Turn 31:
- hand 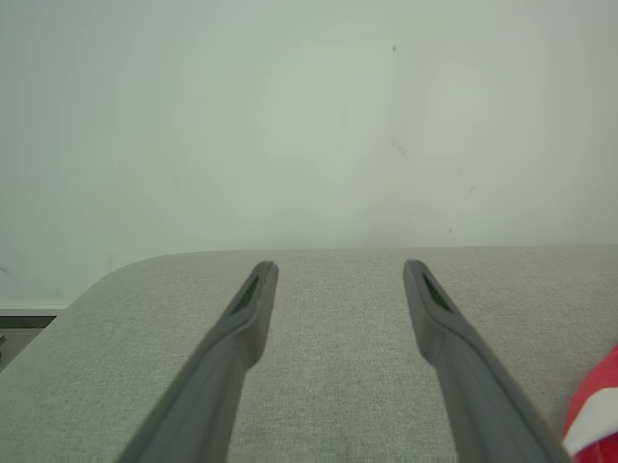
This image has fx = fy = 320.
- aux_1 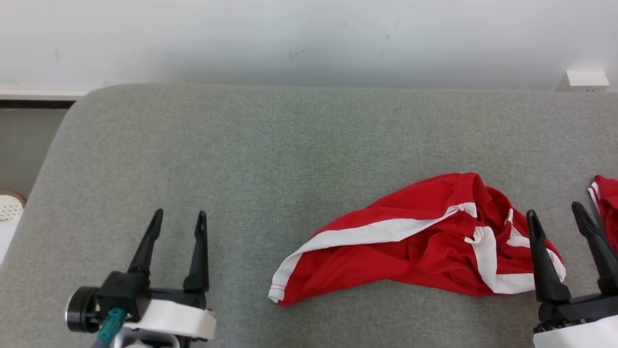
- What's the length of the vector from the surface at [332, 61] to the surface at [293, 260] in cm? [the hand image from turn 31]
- 34.8cm
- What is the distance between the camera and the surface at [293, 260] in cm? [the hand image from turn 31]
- 38.5cm
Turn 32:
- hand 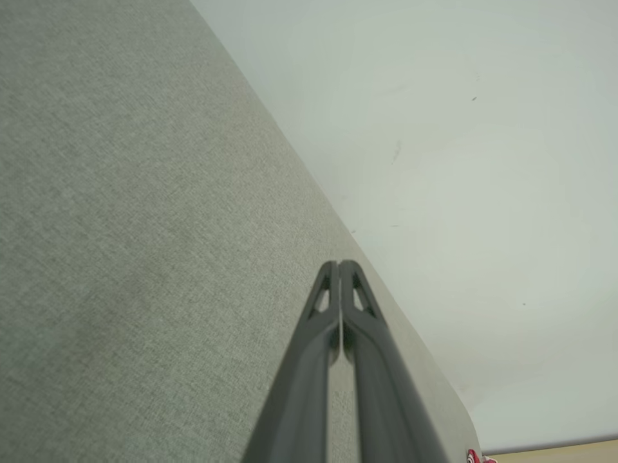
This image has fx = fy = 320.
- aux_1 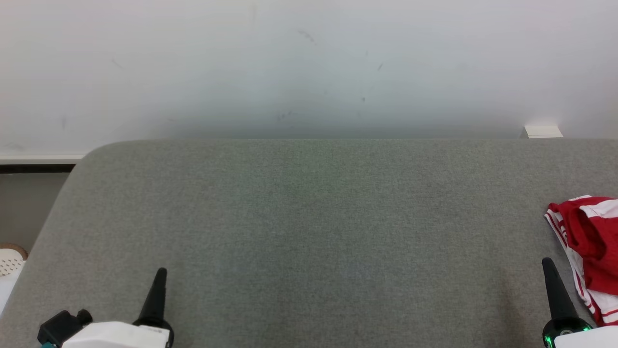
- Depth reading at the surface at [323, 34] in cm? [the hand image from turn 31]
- 50.1cm
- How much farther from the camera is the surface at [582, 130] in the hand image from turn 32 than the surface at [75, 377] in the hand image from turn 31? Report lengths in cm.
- 19.2cm
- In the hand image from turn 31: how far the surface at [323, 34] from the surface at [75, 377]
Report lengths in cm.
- 53.6cm
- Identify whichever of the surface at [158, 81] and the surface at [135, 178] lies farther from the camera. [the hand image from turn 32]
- the surface at [158, 81]
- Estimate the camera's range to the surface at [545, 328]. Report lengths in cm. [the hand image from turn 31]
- 24.4cm
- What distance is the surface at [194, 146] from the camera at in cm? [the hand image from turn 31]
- 58.9cm
